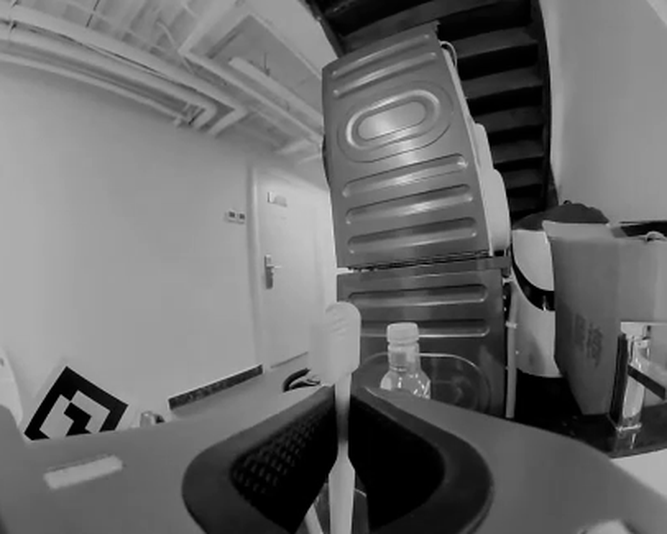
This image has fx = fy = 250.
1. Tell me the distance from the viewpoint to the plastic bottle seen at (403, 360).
I'd estimate 11.5 inches.
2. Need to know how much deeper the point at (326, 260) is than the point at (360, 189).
By about 98.8 inches.
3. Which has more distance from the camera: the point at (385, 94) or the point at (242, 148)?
The point at (242, 148), by depth.
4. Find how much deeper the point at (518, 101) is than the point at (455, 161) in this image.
Estimated 25.9 inches.
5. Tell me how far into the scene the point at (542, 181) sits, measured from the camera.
Approximately 63.6 inches.
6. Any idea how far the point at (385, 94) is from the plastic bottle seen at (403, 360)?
Somewhere around 32.0 inches.
